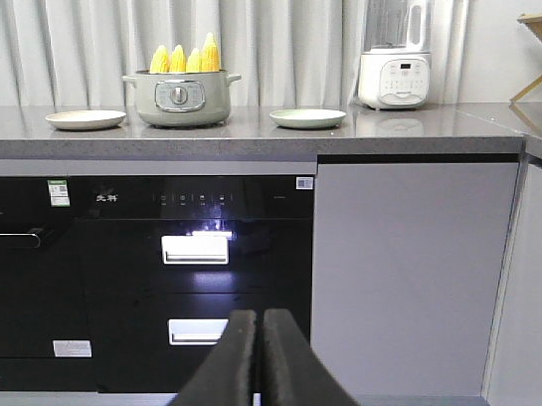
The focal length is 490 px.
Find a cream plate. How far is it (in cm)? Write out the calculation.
Position in the image: (87, 120)
Edge pixels: (47, 122), (124, 119)
Size in pixels = √((124 - 47)² + (122 - 119)²) = 77 px
Actual size ≈ 19.3 cm
Distance from the camera = focal length · actual size / size in pixels = 490 · 19.3 / 77 = 122.8 cm
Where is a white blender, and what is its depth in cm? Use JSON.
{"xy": [393, 65], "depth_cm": 146.3}
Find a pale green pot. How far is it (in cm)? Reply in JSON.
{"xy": [180, 97], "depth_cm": 126.1}
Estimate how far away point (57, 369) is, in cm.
136.6
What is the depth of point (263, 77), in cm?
170.6
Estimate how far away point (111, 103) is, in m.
1.741
